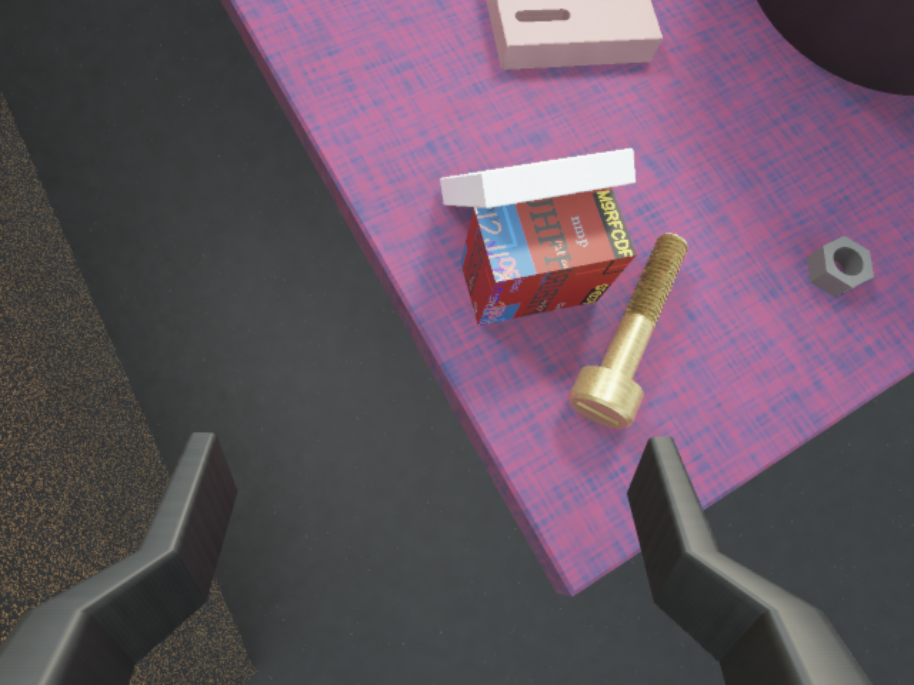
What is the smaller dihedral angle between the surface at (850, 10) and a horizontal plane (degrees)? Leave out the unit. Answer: 72
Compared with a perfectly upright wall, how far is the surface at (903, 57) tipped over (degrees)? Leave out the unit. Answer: 18
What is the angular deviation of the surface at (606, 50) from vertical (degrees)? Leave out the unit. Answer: 0
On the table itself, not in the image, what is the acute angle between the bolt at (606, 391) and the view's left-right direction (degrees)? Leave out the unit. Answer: 63
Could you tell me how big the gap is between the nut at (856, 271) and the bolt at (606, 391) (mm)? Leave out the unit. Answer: 75
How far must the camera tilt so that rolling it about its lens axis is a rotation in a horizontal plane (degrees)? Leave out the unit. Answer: 19
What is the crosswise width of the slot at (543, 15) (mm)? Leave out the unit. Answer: 8
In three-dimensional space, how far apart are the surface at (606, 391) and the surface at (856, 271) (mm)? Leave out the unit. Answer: 167
